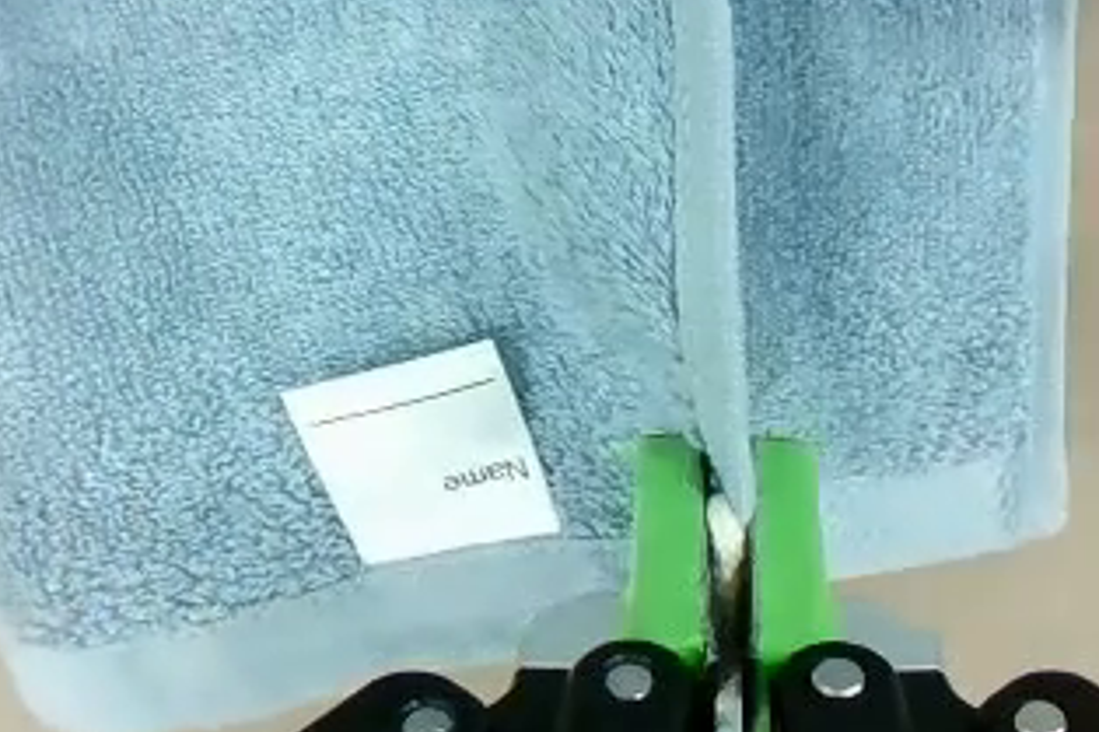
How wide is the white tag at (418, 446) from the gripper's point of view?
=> 3.1 cm wide.
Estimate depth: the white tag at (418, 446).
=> The depth is 17.9 cm.
